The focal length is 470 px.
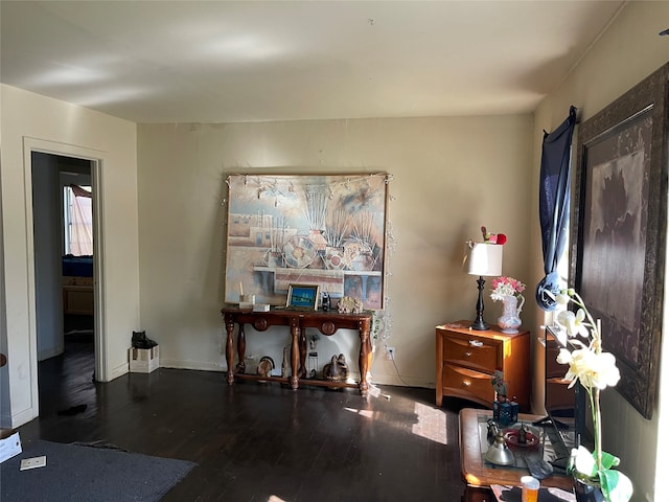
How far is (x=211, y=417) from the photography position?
3.63 m

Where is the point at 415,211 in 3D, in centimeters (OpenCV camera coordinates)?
(74, -36, 428)

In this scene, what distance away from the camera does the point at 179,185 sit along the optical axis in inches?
187

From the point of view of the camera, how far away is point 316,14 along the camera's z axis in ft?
6.95

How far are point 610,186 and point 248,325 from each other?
343 centimetres

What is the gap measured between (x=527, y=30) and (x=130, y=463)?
3.32 m

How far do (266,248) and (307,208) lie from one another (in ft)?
1.85

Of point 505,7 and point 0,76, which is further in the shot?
point 0,76

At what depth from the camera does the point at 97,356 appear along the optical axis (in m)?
4.43

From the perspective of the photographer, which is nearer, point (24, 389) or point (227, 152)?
point (24, 389)

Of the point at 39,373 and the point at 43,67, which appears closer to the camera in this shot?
the point at 43,67

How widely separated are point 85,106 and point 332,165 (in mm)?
2196

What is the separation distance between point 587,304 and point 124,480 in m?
2.72

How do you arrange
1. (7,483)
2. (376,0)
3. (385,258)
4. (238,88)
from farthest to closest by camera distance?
(385,258), (238,88), (7,483), (376,0)

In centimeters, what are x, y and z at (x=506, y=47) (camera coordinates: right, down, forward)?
(93, -110, 254)

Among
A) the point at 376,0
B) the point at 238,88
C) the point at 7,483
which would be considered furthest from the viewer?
the point at 238,88

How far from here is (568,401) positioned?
75.0 inches

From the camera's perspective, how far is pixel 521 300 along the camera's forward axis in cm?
390

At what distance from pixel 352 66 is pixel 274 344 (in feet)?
9.01

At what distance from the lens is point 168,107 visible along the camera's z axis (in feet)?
13.2

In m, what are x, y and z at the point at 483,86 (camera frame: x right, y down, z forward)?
(1.03, -1.14, 3.27)

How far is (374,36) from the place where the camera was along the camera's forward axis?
2369mm

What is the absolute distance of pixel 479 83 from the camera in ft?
10.5
